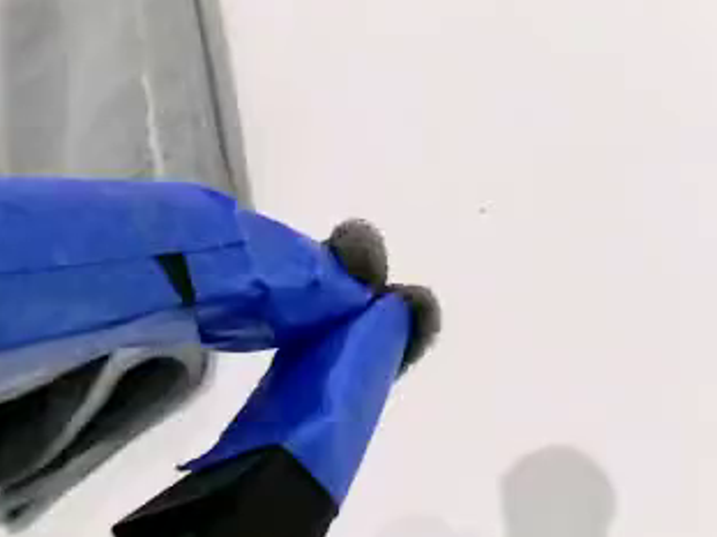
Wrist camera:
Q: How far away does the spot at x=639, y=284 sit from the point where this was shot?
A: 17.1 centimetres
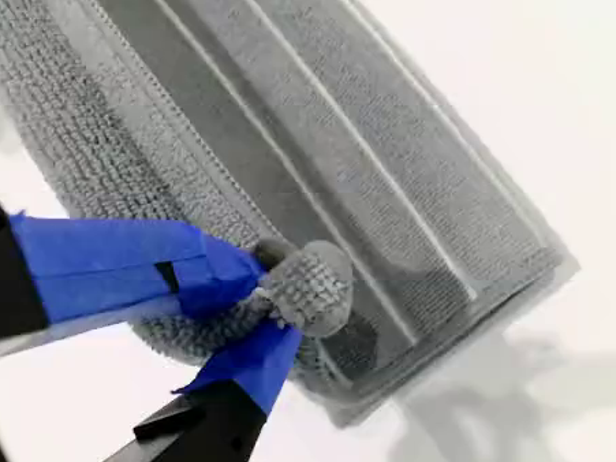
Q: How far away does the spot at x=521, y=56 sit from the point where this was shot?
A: 18.1 centimetres
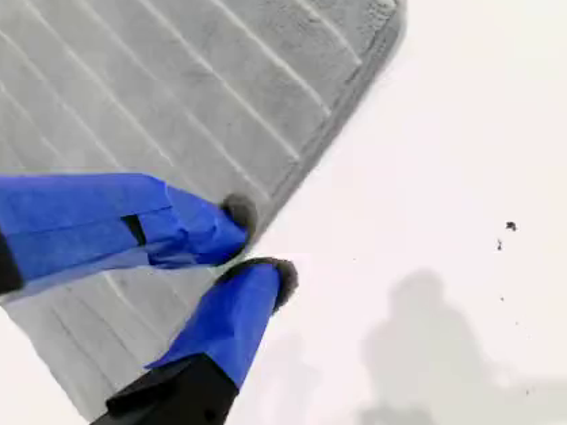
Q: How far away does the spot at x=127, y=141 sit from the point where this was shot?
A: 31.9 centimetres
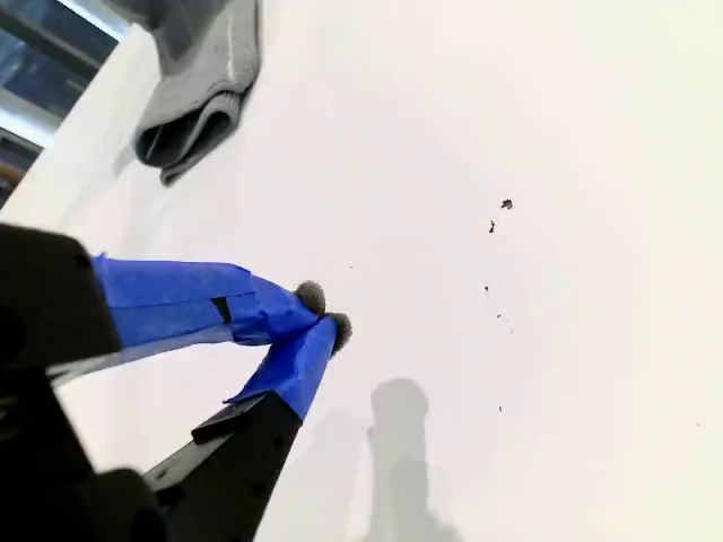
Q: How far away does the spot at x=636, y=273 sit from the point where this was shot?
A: 13.2 centimetres
